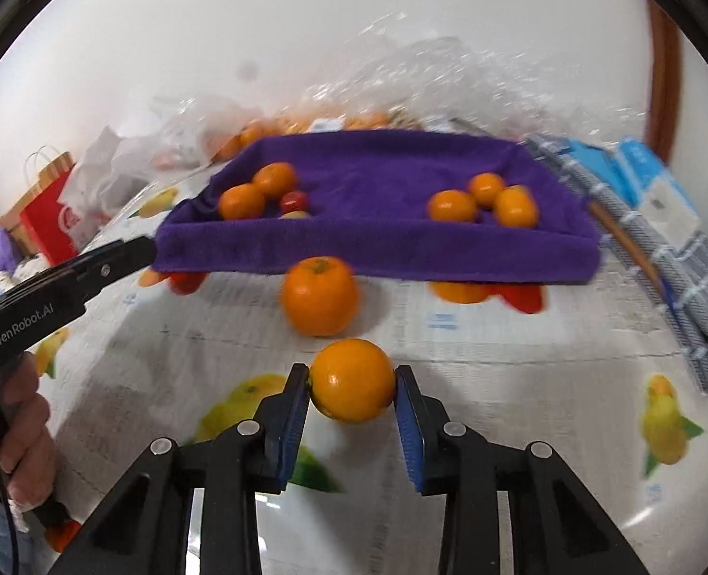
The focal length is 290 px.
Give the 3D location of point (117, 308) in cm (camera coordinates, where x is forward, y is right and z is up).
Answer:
(19.2, -20.3, -1.6)

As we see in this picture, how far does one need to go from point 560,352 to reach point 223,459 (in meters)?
0.172

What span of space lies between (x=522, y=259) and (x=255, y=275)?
0.597ft

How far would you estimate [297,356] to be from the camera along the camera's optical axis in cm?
15.4

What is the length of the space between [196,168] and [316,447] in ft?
1.354

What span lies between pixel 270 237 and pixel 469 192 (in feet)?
0.562

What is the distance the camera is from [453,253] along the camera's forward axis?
17.0cm

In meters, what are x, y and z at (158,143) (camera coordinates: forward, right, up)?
(0.315, -0.277, 0.208)

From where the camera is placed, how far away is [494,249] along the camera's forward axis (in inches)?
6.46

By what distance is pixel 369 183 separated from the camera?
277 millimetres

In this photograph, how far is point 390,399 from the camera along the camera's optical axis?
0.346 feet

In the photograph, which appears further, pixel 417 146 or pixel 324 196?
pixel 417 146

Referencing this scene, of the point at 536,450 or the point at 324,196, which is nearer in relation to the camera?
the point at 536,450

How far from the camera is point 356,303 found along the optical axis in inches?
5.99

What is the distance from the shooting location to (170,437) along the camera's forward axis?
117 mm

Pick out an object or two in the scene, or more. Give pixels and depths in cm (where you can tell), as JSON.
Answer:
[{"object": "purple towel-lined tray", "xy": [394, 255], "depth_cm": 17.7}, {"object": "larger orange", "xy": [319, 296], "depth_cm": 14.2}, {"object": "small orange", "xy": [351, 379], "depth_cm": 10.1}, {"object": "red bag", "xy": [49, 217]}]

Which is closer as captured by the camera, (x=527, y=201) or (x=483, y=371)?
(x=483, y=371)

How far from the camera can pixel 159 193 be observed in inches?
13.64
